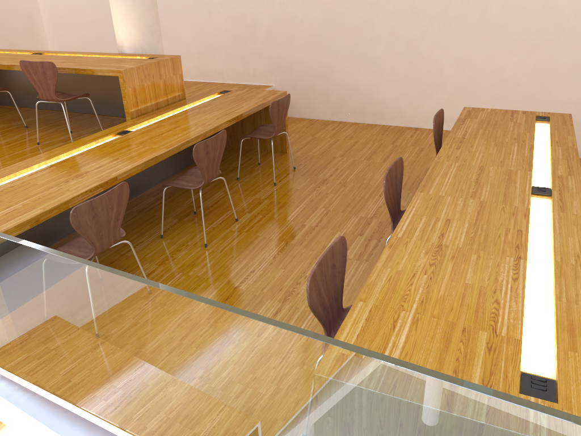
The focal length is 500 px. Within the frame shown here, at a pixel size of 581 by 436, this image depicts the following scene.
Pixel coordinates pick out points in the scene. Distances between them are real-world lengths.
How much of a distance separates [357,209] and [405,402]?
2616 millimetres

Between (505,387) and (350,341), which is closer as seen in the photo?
(505,387)

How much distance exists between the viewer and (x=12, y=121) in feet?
16.4

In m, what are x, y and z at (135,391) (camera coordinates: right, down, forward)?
(-0.56, 0.63, 1.83)

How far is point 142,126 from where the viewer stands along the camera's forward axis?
12.7 feet

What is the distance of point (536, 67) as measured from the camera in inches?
194

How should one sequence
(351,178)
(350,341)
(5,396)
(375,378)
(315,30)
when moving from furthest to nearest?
1. (315,30)
2. (351,178)
3. (5,396)
4. (350,341)
5. (375,378)

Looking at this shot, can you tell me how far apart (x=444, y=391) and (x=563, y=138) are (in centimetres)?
263

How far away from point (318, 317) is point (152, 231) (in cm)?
211

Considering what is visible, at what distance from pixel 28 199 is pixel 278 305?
1406mm

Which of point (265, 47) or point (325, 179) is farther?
point (265, 47)

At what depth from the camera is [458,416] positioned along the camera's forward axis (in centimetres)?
115

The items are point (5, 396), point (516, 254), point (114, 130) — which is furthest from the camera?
point (114, 130)

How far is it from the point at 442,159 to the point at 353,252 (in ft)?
2.57

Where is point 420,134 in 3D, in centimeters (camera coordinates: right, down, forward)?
(140, -89, 539)

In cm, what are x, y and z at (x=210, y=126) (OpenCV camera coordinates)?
(-59, -67, 372)

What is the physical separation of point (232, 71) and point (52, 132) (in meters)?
2.49

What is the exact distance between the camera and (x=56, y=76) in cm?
387

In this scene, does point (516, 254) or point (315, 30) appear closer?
point (516, 254)

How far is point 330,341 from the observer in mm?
1268

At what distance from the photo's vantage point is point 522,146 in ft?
10.1

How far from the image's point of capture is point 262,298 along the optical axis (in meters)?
2.77

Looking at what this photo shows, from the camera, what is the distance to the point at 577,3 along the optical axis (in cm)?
457
